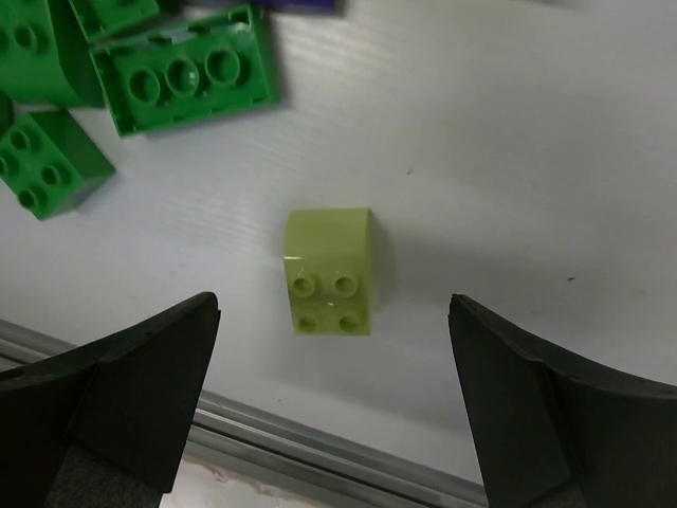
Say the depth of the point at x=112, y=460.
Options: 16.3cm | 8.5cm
8.5cm
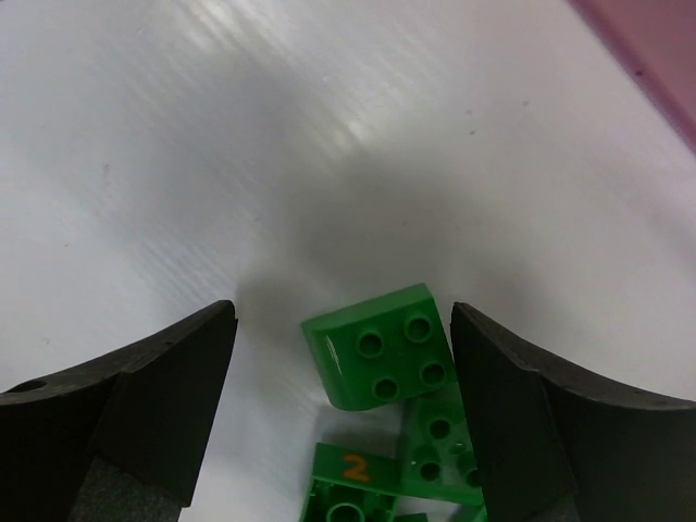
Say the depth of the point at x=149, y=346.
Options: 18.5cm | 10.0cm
10.0cm
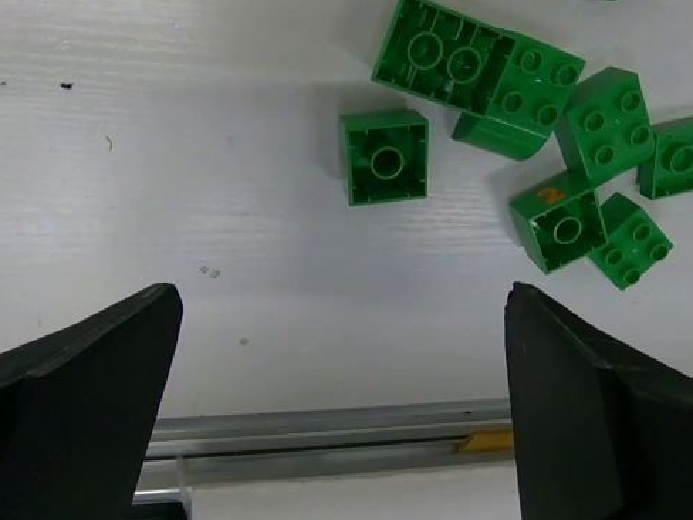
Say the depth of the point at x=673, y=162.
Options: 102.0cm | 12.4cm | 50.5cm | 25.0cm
25.0cm
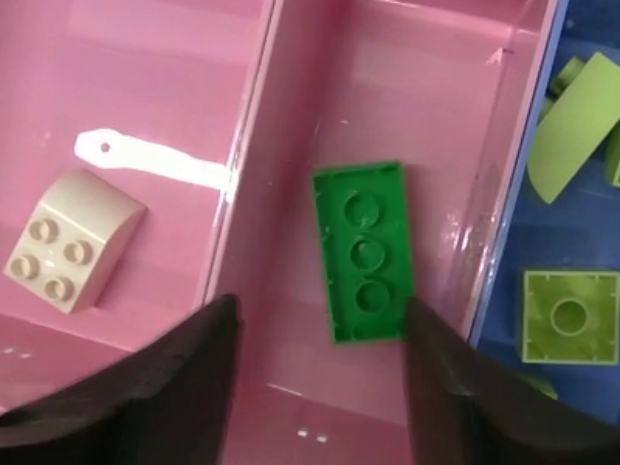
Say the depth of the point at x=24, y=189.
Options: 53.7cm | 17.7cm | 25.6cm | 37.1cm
25.6cm
